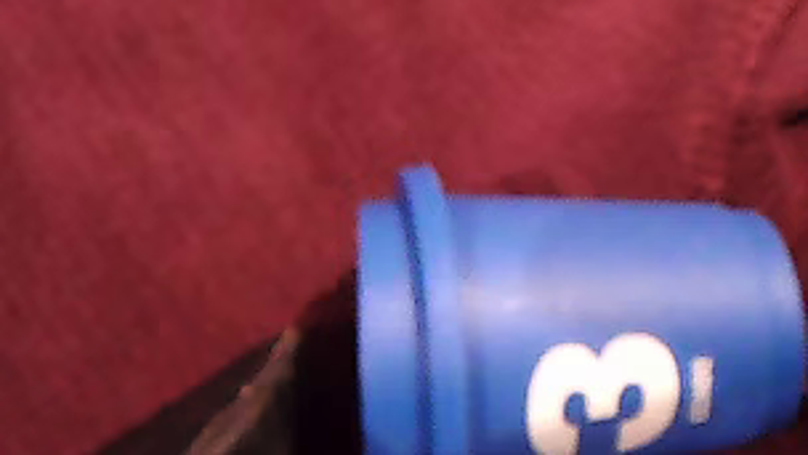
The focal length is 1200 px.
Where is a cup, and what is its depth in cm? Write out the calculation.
Pixel: (543, 339)
Opposite edges: (360, 353), (806, 353)
Span in the image = 806 - 360 = 446 px
Physical span ≈ 4.5 cm
Distance from the camera = focal length · physical span / span in the image = 1200 · 4.5 / 446 = 12.1 cm
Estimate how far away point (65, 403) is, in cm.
13.0
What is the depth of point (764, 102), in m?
0.161
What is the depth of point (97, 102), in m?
0.148
